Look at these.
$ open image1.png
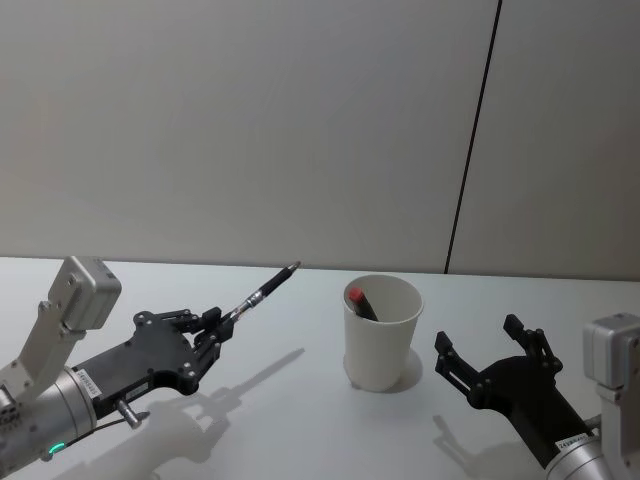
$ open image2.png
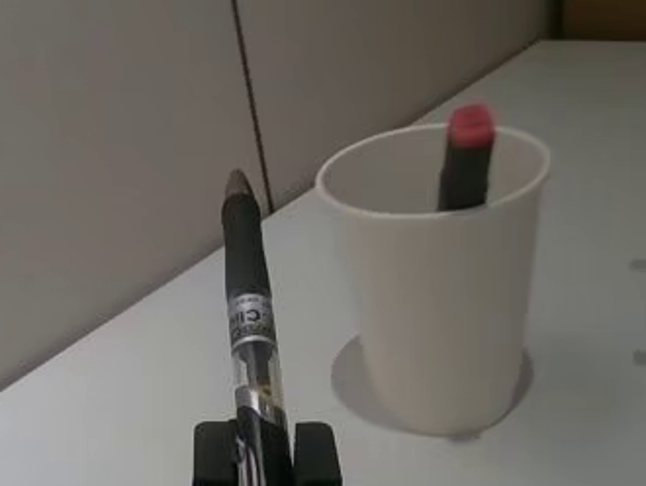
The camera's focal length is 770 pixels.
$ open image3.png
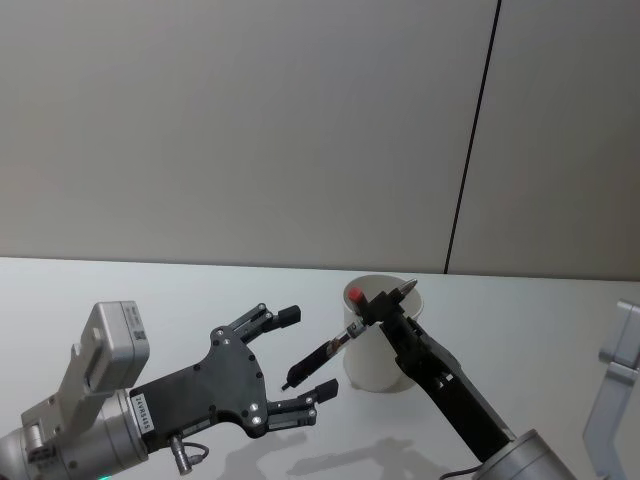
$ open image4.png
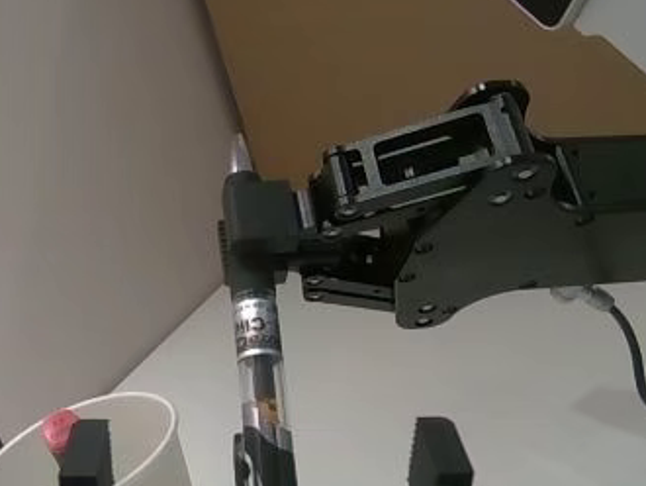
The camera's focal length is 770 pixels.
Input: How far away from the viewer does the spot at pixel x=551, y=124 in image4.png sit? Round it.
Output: 73 centimeters
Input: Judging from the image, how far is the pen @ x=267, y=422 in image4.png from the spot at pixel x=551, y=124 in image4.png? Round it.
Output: 61 centimeters
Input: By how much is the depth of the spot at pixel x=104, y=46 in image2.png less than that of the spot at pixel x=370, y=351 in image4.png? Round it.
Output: 14 centimeters
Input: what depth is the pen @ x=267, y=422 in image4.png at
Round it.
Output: 18 centimeters
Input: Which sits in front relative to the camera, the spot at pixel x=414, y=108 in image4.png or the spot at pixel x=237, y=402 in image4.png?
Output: the spot at pixel x=237, y=402 in image4.png
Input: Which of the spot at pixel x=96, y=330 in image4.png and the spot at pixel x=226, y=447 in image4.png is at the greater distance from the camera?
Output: the spot at pixel x=96, y=330 in image4.png
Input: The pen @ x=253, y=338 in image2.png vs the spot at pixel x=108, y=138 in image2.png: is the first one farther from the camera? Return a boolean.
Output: false
